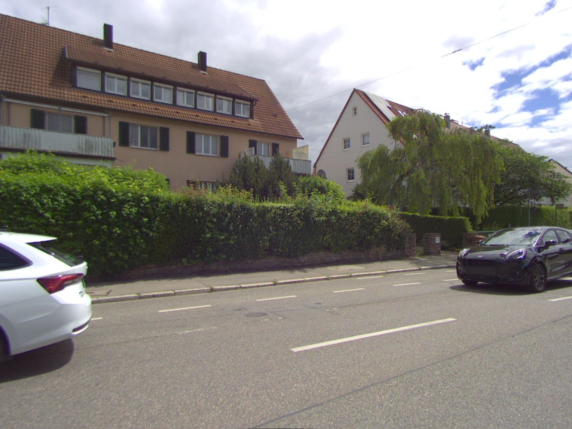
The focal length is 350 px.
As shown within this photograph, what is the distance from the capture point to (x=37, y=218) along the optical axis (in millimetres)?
7910

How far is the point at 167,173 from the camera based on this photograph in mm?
20371

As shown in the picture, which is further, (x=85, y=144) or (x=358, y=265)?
(x=85, y=144)

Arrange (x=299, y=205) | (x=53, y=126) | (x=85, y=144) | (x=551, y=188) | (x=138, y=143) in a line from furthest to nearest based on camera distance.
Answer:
(x=551, y=188)
(x=138, y=143)
(x=53, y=126)
(x=85, y=144)
(x=299, y=205)

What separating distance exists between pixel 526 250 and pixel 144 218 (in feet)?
30.8

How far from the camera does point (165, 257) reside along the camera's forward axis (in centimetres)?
991

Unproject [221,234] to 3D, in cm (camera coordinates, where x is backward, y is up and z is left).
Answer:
(-1045, -58, 193)

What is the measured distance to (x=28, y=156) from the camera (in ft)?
43.9

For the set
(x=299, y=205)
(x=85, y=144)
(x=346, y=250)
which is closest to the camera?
(x=299, y=205)

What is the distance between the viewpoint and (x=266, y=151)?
24625mm

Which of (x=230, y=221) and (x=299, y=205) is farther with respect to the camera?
(x=299, y=205)

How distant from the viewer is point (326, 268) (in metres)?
11.4

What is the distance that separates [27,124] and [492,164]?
21842mm

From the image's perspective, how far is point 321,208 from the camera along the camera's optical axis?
12.7 metres

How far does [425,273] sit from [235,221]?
6271 mm

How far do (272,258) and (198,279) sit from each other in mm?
3185

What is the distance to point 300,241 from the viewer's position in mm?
12328

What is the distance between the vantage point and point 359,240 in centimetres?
1400

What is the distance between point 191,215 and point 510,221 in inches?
833

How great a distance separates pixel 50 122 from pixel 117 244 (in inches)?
493

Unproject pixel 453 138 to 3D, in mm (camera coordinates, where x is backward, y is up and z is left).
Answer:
(-14965, 3062, -7070)

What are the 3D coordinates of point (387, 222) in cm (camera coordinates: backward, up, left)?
(-1471, -32, -423)
